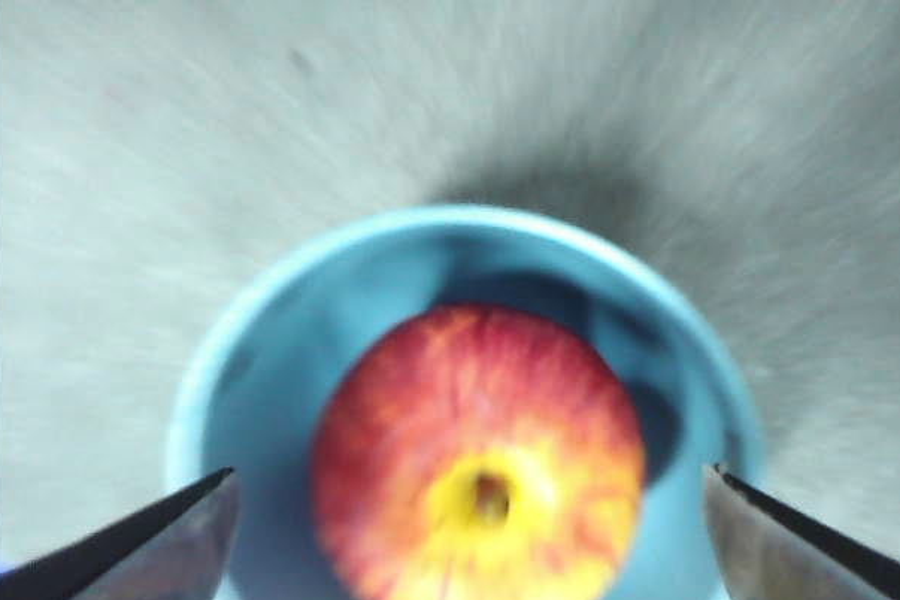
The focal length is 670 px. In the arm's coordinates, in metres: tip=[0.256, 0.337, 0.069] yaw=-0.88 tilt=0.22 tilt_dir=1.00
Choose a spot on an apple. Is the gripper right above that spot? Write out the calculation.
Apple: at (479, 478)
Going straight down, the gripper lands at: (479, 485)
Gap right in the image ≈ 0.000 m
Gap up in the image ≈ 0.001 m
Image right, in the arm's axes = (cos(yaw), sin(yaw)) = (cos(-0.88), sin(-0.88)) = (0.637, -0.771)
Image up, in the arm's axes = (-sin(yaw), cos(yaw)) = (0.771, 0.637)
Move = gap right × image right + gap up × image up = 0.000 × (0.637, -0.771) + 0.001 × (0.771, 0.637) = (0.001, 0.001) m
New position = tip + move = (0.256, 0.337) + (0.001, 0.001) = (0.257, 0.338) m
Distance to move = √(0.001² + 0.001²) = 0.001 m
Lined up (within 0.02 m)? 0.001 < 0.02, so yes
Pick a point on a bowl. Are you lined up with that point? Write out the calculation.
Bowl: at (247, 405)
Going straight down, the gripper lands at: (479, 485)
Gap right in the image ≈ -0.053 m
Gap up in the image ≈ 0.011 m
Image right, in the arm's axes = (cos(yaw), sin(yaw)) = (cos(-0.88), sin(-0.88)) = (0.637, -0.771)
Image up, in the arm's axes = (-sin(yaw), cos(yaw)) = (0.771, 0.637)
Move = gap right × image right + gap up × image up = -0.053 × (0.637, -0.771) + 0.011 × (0.771, 0.637) = (-0.025, 0.048) m
New position = tip + move = (0.256, 0.337) + (-0.025, 0.048) = (0.231, 0.385) m
Distance to move = √((-0.025)² + 0.048²) = 0.054 m
Lined up (within 0.02 m)? 0.054 ≥ 0.02, so no
